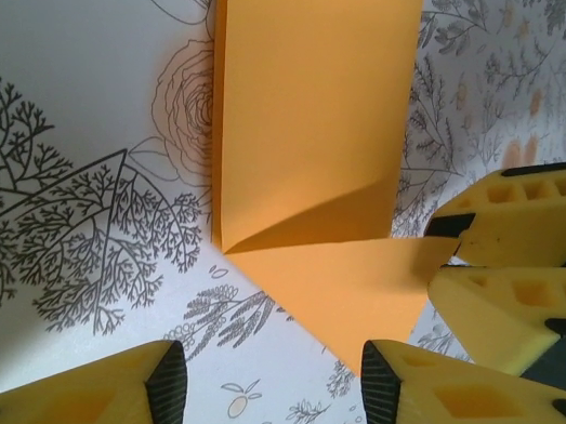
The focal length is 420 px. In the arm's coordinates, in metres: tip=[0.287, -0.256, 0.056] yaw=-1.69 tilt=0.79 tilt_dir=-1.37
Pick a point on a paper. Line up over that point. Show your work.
Paper: pixel (316, 85)
Where the gripper would land: (174, 301)
Offset right in the picture ≈ 0.053 m
Offset up in the picture ≈ 0.062 m
Picture right, in the arm's axes = (cos(yaw), sin(yaw)) = (cos(-1.69), sin(-1.69)) = (-0.119, -0.993)
Picture up, in the arm's axes = (-sin(yaw), cos(yaw)) = (0.993, -0.119)
Move = offset right × picture right + offset up × picture up = 0.053 × (-0.119, -0.993) + 0.062 × (0.993, -0.119) = (0.055, -0.060) m
New position = tip + move = (0.287, -0.256) + (0.055, -0.060) = (0.342, -0.316) m
Distance to move = √(0.055² + (-0.060)²) = 0.081 m
Lined up before the move (within 0.02 m)? 0.081 ≥ 0.02, so no
